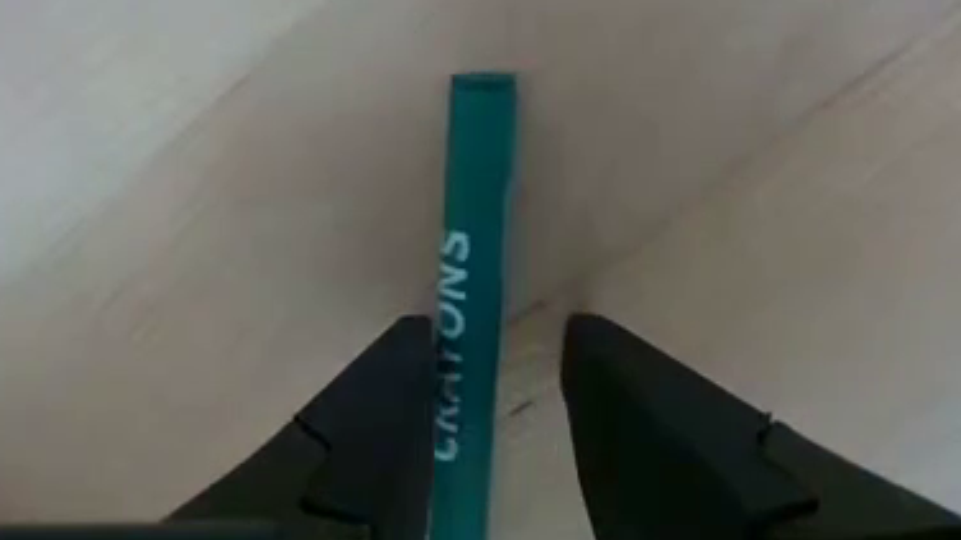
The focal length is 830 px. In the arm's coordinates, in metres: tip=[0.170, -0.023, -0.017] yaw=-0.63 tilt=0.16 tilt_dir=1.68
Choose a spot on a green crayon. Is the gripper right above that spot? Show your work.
Green crayon: at (456, 349)
Where the gripper would land: (498, 360)
Error right in the image ≈ -0.005 m
Error up in the image ≈ 0.005 m
Image right, in the arm's axes = (cos(yaw), sin(yaw)) = (cos(-0.63), sin(-0.63)) = (0.808, -0.589)
Image up, in the arm's axes = (-sin(yaw), cos(yaw)) = (0.589, 0.808)
Move = error right * image right + error up * image up = -0.005 * (0.808, -0.589) + 0.005 * (0.589, 0.808) = (-0.001, 0.007) m
Target = tip + move = (0.170, -0.023) + (-0.001, 0.007) = (0.169, -0.016) m
Distance to move = sqrt((-0.001)^2 + 0.007^2) = 0.007 m
Lined up (within 0.02 m)? 0.007 < 0.02, so yes
